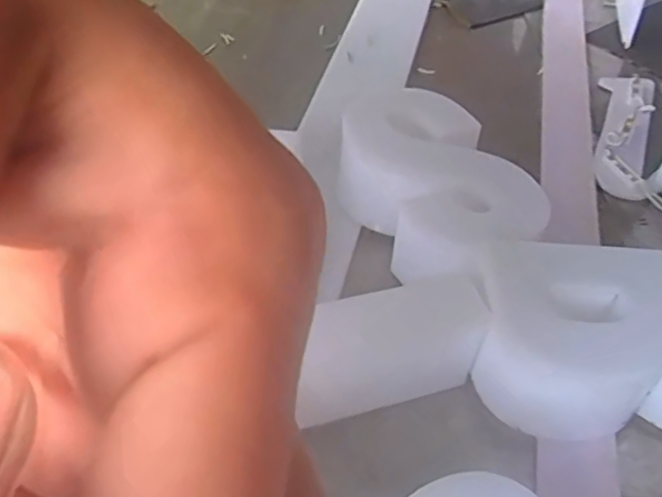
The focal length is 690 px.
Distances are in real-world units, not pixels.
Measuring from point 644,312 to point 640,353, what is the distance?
21 millimetres

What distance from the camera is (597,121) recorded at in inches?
15.95

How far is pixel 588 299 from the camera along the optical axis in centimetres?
24.7

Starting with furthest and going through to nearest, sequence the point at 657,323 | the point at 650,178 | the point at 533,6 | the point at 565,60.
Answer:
the point at 533,6 → the point at 565,60 → the point at 650,178 → the point at 657,323

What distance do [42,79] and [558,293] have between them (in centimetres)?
21.0

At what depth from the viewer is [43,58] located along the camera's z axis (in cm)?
7.3

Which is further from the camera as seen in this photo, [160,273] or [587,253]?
[587,253]

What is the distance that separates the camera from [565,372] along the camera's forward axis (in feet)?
0.736

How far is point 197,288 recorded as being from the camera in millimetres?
69

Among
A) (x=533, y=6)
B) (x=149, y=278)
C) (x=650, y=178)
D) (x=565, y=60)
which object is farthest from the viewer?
(x=533, y=6)

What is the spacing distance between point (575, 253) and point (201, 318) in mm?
219

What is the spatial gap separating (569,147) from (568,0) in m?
0.212

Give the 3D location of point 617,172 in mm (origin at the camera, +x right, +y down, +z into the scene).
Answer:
(152, -41, 362)

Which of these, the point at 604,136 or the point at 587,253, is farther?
the point at 604,136

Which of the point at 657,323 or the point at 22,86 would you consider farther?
the point at 657,323

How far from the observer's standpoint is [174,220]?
0.071 meters

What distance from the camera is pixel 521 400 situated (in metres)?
0.239

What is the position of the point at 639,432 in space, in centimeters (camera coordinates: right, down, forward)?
(11.6, 6.9, 25.8)

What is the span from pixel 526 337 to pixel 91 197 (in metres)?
0.187

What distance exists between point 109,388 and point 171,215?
1.9 centimetres

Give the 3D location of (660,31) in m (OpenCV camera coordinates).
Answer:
(0.256, -0.169, 0.526)

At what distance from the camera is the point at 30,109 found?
0.073m

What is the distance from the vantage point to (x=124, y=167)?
7.2 cm
